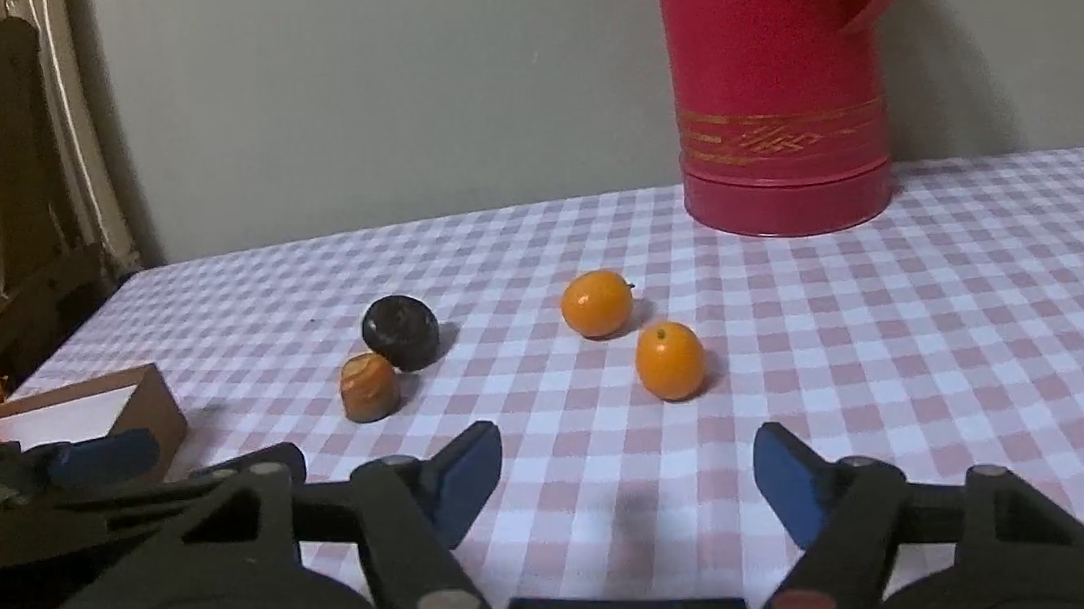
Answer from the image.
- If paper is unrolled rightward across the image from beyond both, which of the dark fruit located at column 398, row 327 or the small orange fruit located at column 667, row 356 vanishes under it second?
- The small orange fruit
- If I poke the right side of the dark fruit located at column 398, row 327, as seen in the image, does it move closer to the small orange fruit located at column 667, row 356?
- No
